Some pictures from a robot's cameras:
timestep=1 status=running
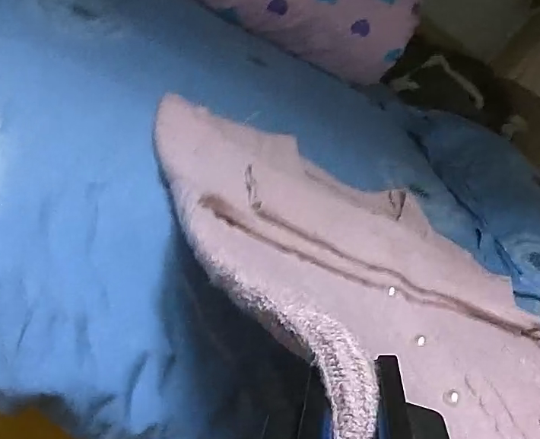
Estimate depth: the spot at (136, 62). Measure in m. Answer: 0.534 m
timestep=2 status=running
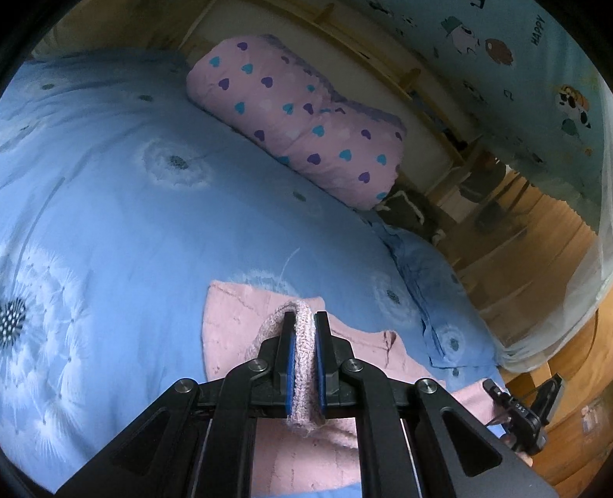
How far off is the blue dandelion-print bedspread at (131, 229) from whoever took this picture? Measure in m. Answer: 0.230 m
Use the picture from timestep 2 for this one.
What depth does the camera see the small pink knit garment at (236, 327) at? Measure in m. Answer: 0.237 m
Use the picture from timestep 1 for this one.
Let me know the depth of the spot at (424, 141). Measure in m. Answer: 0.986 m
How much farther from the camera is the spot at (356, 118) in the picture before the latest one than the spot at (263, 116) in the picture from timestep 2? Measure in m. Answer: 0.214 m
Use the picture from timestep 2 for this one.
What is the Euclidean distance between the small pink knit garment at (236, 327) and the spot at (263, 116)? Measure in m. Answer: 0.667 m
